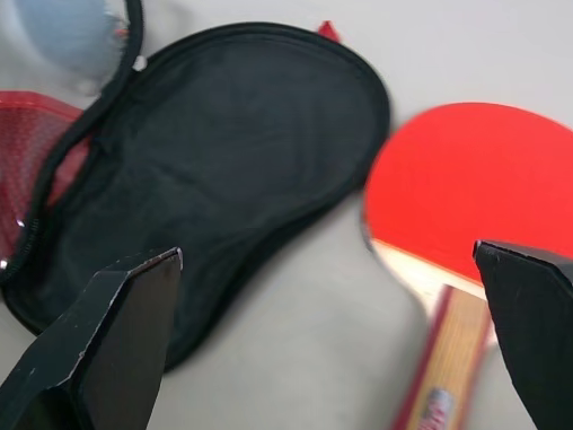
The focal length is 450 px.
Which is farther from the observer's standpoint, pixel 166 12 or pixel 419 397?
pixel 166 12

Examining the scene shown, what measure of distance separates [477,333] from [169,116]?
0.219 m

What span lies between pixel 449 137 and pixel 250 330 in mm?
170

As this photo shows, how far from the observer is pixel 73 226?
244 mm

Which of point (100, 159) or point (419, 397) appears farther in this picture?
point (100, 159)

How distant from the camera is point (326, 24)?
1.137ft

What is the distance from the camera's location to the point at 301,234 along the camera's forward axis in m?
0.249

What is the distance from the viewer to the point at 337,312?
0.741 feet

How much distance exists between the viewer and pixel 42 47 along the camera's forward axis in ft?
0.919

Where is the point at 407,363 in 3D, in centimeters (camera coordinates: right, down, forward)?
(5.7, 7.1, 21.2)

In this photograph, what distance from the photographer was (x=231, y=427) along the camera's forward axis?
7.72 inches

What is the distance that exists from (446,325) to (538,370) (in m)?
0.134

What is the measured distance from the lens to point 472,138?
280mm

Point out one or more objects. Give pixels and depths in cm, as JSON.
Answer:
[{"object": "pale ball", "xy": [58, 7], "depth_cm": 28.2}]

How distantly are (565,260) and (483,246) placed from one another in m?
0.022

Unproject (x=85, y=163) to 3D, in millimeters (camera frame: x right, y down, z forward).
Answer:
(-121, -31, 263)

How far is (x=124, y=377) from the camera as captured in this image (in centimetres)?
7.0

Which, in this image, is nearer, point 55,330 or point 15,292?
point 55,330
